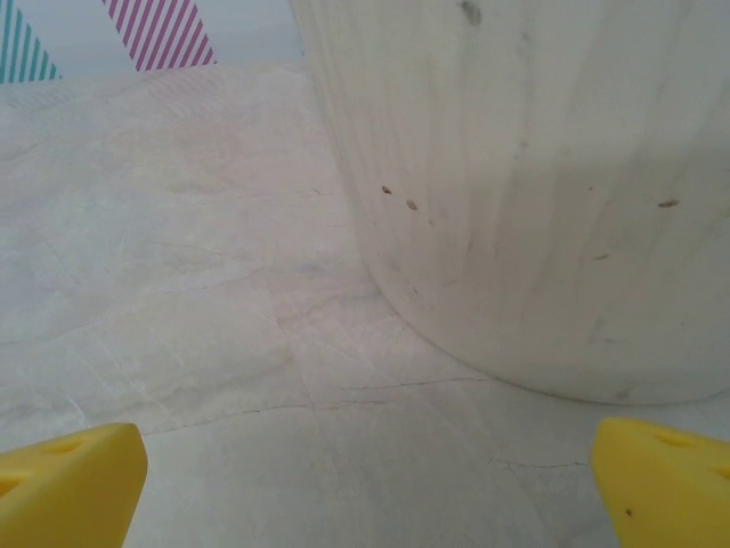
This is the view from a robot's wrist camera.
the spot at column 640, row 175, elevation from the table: 11.0 cm
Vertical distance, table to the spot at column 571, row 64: 13.0 cm
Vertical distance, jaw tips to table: 7.4 cm
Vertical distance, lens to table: 16.7 cm
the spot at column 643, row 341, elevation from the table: 5.2 cm
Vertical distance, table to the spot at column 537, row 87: 12.5 cm
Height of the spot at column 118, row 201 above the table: 0.0 cm
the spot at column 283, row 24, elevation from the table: 2.1 cm
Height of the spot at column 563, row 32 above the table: 13.5 cm
